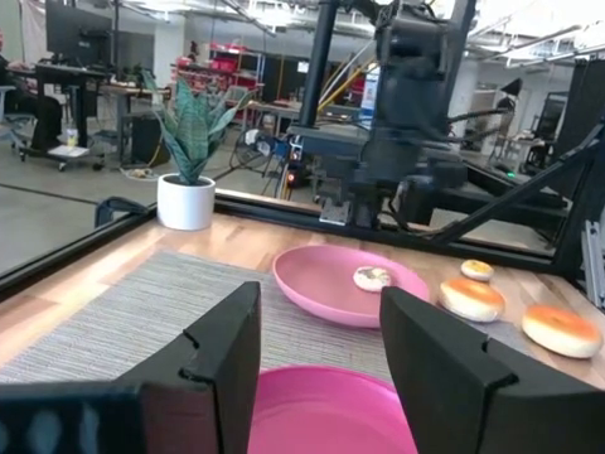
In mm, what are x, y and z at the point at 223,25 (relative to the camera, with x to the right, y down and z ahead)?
(-833, -2117, 4279)

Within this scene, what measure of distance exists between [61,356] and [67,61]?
4110 millimetres

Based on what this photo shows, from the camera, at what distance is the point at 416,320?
82 millimetres

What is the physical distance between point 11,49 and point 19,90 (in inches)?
27.25

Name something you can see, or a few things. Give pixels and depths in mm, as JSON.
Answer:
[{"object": "seated person", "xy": [9, 82], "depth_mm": 3495}]

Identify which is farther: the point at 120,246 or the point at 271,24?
the point at 271,24

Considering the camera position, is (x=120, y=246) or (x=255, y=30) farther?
(x=255, y=30)

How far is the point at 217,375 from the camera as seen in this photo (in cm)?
6.4

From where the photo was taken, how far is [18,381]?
1.036 ft

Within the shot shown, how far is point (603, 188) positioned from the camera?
26.83 inches

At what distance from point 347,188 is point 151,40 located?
438.4 cm

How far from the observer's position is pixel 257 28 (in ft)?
14.003

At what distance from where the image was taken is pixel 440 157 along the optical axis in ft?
1.756

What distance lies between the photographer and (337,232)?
76.1cm

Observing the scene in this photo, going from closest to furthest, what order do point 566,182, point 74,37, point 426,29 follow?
1. point 426,29
2. point 566,182
3. point 74,37

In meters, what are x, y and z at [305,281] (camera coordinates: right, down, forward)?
(0.004, 0.073, 0.546)

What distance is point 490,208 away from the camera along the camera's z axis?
2.374 feet

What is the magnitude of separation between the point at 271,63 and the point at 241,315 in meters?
4.221
